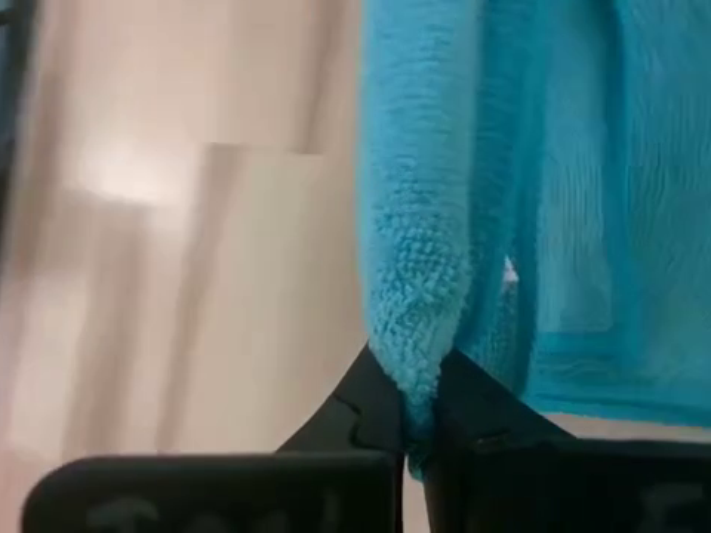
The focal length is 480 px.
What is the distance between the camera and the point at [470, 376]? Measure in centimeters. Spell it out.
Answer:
eight centimetres
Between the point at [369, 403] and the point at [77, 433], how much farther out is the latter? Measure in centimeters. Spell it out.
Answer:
eleven centimetres
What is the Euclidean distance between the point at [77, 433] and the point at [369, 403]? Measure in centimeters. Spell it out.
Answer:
sixteen centimetres
